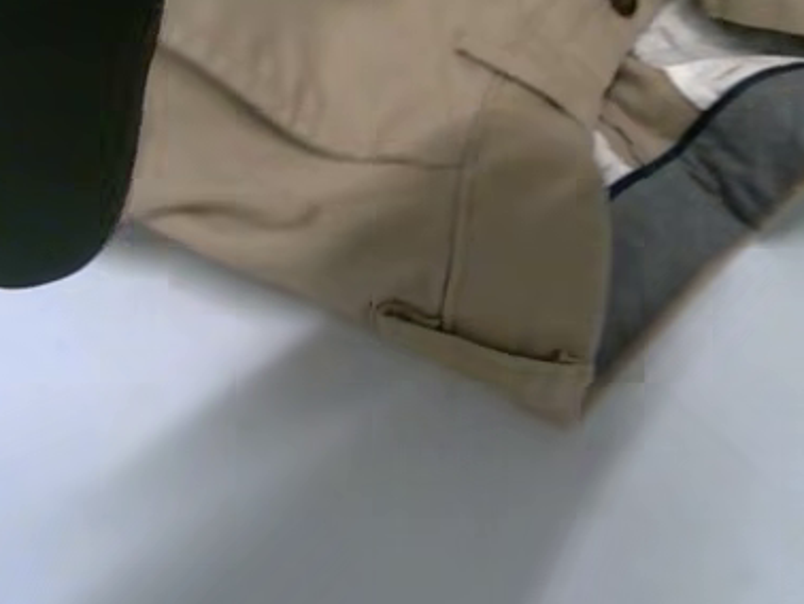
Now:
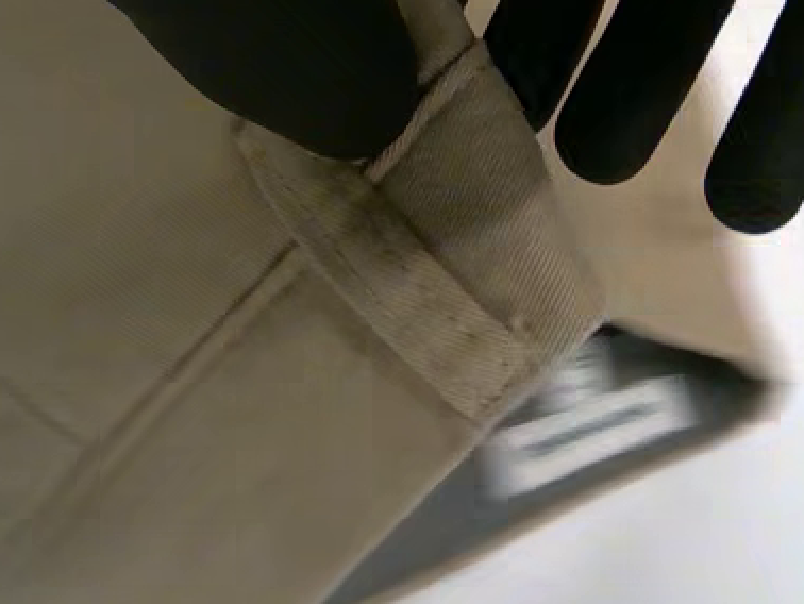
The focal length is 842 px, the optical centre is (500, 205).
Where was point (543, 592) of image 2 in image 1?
[682, 510]
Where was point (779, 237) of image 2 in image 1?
hidden
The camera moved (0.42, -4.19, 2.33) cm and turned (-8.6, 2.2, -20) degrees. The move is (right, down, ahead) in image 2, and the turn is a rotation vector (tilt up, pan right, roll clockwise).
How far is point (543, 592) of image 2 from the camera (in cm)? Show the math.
Match in image 1: (682, 510)
Lens distortion: small
Corrected for the turn = (682, 510) rotated by (8.6, -2.2, 20) degrees = (554, 410)
Parallax in y = 410 - 592 = -182 px
Pixels from centre = 410 - 205 = 205 px
Depth = (focal length · move down - pixels from centre · move ahead) / parallax = (842 · (-4.19) - 205 · 2.33) / (-182) = (-3527.98 - 477.65) / (-182) = -4005.63 / (-182) = 22.0 cm
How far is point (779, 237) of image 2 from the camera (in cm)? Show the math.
Match in image 1: hidden, so can't triangulate
Estimated depth ≈ 33.6 cm
